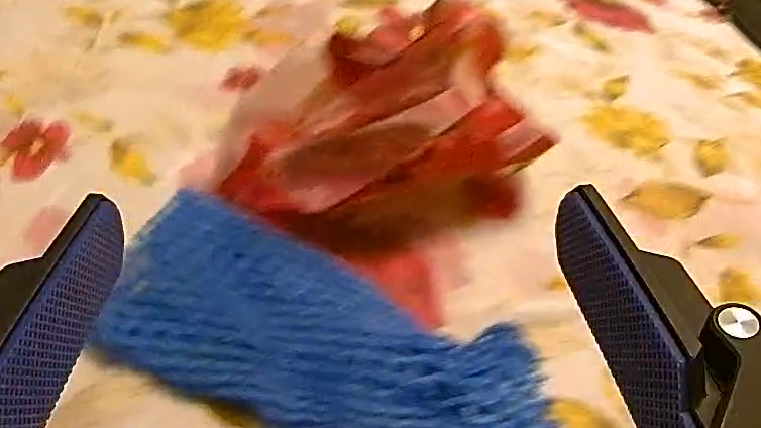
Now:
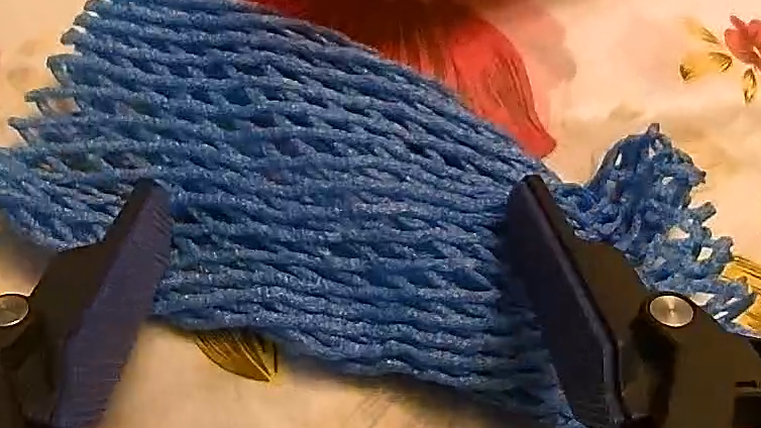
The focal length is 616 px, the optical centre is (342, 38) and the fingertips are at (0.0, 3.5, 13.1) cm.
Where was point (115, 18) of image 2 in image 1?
[177, 217]
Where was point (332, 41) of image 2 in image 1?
[310, 249]
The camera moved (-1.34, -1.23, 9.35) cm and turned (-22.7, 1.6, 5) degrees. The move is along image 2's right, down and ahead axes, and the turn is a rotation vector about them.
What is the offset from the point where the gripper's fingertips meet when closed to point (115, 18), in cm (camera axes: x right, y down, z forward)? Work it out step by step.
Match in image 1: (177, 217)
Lens distortion: small
With the camera's turn undone = (177, 217) rotated by (22.7, -1.6, -5) degrees = (170, -17)
Shift in x = 170 - 115 = 55 px
Pixels from centre = 170 - 342 = -172 px
Depth = (focal length * move right - pixels from centre * move ahead) / shift = (616 * (-1.34) - (-172) * 9.35) / 55 = (-825.44 - (-1608.2)) / 55 = 782.76 / 55 = 14.2 cm
Right of the camera ~ -5.5 cm
Down from the camera ~ -0.5 cm
From the fingertips = (right, down, depth) - fingertips = (-5.5, -0.5, 14.2) - (0.0, 3.5, 13.1) = (-5.5, -4.0, 1.1) cm
Would the fingertips close on that exact spot? no
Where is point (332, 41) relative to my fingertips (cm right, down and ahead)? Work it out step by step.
Match in image 1: (310, 249)
Lens distortion: too large to triangulate
Depth ~ 14.1 cm
Right of the camera = (x - centre x) * depth / focal length = (332 - 342) * 14.1 / 616 = -0.2 cm
Down from the camera = (y - centre y) * depth / focal length = (41 - 38) * 14.1 / 616 = 0.1 cm
From the fingertips = (right, down, depth) - fingertips = (-0.2, 0.1, 14.1) - (0.0, 3.5, 13.1) = (-0.2, -3.4, 1.0) cm
Would the fingertips close on that exact spot? no
